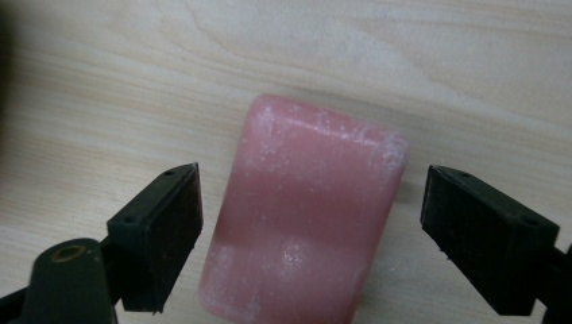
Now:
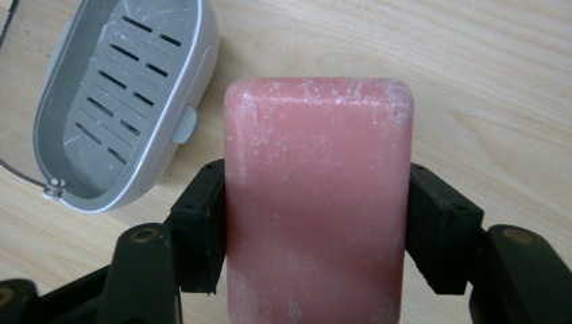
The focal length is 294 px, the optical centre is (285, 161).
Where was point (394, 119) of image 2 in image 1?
moved
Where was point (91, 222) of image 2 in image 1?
out of view
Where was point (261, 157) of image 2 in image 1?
moved
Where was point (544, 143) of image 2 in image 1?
[498, 36]
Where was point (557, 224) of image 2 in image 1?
[546, 152]
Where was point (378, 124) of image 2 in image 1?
moved
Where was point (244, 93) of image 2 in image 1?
moved
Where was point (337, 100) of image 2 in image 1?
moved
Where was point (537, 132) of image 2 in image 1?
[485, 22]
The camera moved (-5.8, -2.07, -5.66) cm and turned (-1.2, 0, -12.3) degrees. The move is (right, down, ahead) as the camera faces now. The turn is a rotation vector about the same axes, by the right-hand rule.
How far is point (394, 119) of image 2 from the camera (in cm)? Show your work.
Match in image 1: it moved, so can't triangulate
Depth by eye ≈ 7.2 cm
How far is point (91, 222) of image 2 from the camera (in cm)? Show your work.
Match in image 1: out of view, so can't triangulate
Depth by eye ≈ 20.0 cm
